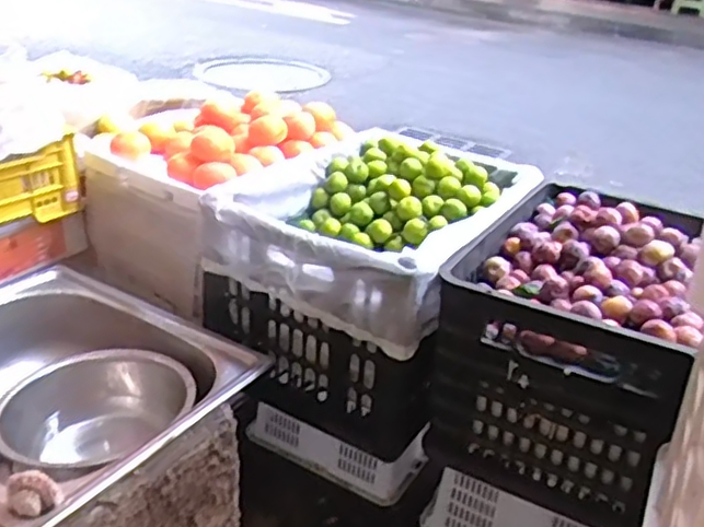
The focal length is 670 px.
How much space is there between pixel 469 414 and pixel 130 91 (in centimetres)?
123.7

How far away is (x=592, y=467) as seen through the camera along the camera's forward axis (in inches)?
31.81

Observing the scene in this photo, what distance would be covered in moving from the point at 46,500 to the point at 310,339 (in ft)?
1.30

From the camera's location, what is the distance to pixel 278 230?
0.89 m

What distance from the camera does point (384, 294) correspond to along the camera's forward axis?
0.85 meters

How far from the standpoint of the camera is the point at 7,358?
42.50 inches

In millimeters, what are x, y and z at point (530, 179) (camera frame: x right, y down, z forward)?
(332, -156, 1237)

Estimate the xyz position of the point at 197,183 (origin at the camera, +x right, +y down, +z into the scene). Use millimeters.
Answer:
(-234, -123, 1031)

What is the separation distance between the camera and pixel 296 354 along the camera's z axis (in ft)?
3.23

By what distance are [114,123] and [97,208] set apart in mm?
509

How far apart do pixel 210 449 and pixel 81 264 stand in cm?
62.3

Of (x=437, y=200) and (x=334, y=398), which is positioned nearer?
(x=334, y=398)

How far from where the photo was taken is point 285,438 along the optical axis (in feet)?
3.81

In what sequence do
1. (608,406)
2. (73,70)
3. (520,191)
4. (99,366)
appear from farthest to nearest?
(73,70), (520,191), (99,366), (608,406)

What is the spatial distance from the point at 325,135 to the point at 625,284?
0.63 m

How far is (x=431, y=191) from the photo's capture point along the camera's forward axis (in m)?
1.17

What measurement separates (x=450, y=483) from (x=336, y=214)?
0.49 m

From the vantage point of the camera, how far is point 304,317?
0.94 m

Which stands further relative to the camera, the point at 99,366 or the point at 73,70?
the point at 73,70

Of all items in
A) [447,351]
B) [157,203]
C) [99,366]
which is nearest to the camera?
[447,351]

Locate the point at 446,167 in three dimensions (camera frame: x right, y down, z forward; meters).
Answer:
(0.168, -0.171, 1.192)

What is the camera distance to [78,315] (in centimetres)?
106.1

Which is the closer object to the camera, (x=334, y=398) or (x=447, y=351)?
(x=447, y=351)
